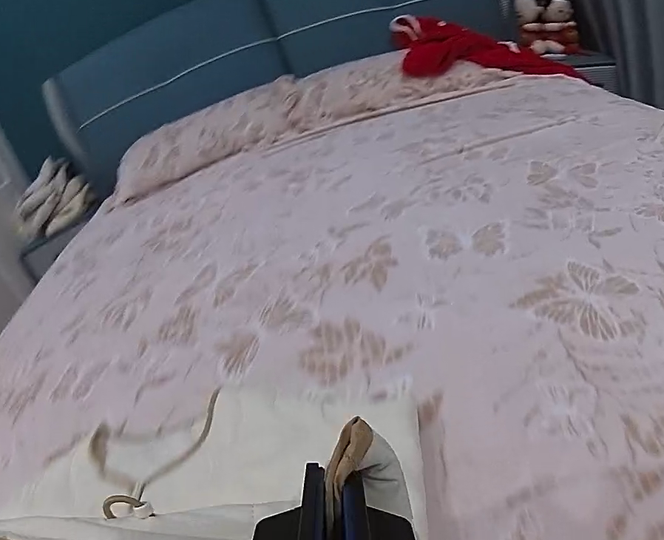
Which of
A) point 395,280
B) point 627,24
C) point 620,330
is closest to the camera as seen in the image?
point 620,330

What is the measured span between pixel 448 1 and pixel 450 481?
1.817 metres

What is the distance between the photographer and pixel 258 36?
163.5 centimetres

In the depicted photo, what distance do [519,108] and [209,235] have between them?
2.742ft

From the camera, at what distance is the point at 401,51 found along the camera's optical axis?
1485 mm

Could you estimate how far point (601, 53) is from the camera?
168.3 centimetres

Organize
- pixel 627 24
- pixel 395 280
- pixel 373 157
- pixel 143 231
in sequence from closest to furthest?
pixel 395 280 < pixel 373 157 < pixel 143 231 < pixel 627 24

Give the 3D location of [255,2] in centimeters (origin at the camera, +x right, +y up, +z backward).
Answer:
(-29.5, 108.7, -159.6)

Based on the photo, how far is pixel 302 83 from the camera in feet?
4.870

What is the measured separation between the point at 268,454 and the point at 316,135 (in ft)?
3.605

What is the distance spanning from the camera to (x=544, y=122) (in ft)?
3.094

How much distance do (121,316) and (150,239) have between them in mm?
338

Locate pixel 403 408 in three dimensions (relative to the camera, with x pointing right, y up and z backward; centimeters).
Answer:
(6.2, -11.9, -38.2)

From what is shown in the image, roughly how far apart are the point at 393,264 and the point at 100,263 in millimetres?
795

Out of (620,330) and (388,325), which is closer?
(620,330)

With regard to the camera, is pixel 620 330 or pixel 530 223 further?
pixel 530 223

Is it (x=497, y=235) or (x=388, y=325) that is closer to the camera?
(x=388, y=325)

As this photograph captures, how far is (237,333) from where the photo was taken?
22.76 inches

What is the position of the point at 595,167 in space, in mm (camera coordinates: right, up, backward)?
(451, 200, -696)

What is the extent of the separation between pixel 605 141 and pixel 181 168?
122.1cm

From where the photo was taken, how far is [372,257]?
2.068ft

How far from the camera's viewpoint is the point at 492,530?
0.266m

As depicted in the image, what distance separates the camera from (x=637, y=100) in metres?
1.461
